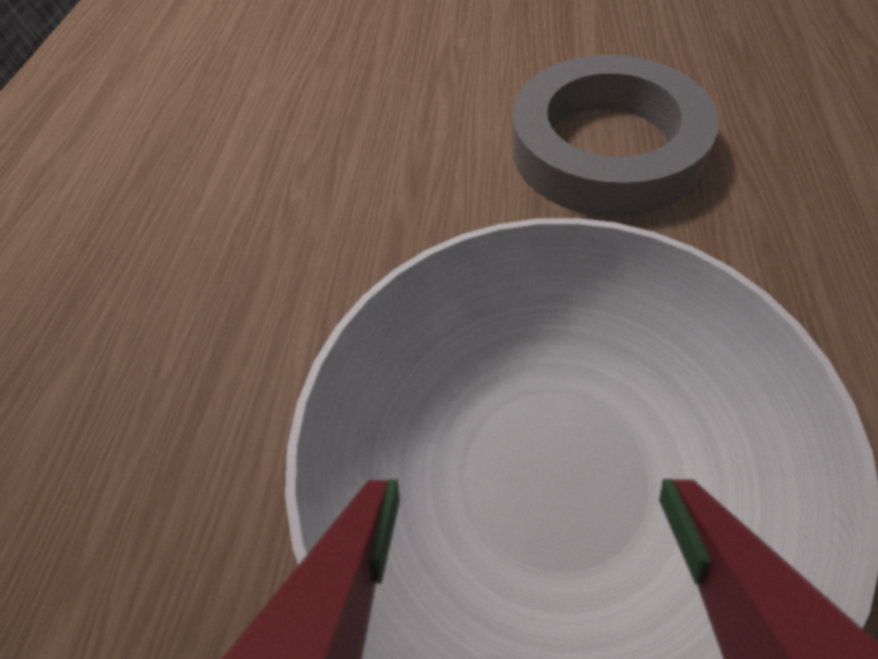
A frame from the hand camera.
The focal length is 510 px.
<question>How much more must the gripper move forward for its fingers to be level with the bowl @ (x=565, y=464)?</question>
<answer>68 mm</answer>
<question>Give the distance from the end effector fingertips to the roll of tape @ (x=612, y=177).</question>
<answer>194 mm</answer>
<question>Need to know: does aligning with the bowl require a leftward move of the jaws? (yes/no)</question>
<answer>no</answer>
<question>What's the camera's distance to pixel (x=511, y=195)?</question>
<answer>295 mm</answer>
<question>left/right + up/down from the gripper's centerline to pixel (x=481, y=133)</question>
<answer>left 15 mm and up 71 mm</answer>
<question>Pixel (x=497, y=179): nearer than 100 mm to the end effector's fingertips? (yes/no)</question>
<answer>no</answer>
<question>how far forward along the tool axis is pixel (x=481, y=133) relative to the finger tips</question>
<answer>253 mm</answer>
<question>Teleop check: in the wrist view, should I jog up or down to line up with pixel (x=511, y=195), and how far?</question>
<answer>up 40 mm</answer>
